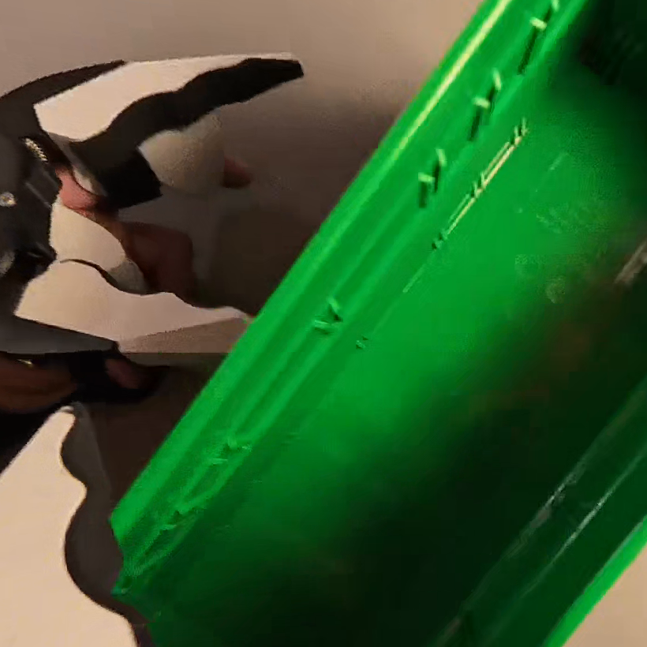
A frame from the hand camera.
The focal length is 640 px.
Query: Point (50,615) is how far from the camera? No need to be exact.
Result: approximately 8 cm
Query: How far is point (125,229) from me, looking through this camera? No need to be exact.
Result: approximately 33 cm
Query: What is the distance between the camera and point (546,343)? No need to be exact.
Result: approximately 23 cm
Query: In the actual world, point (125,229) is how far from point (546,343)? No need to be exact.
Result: approximately 20 cm
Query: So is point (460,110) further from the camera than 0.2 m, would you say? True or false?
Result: false
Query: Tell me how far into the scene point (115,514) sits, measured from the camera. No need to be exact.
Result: approximately 16 cm
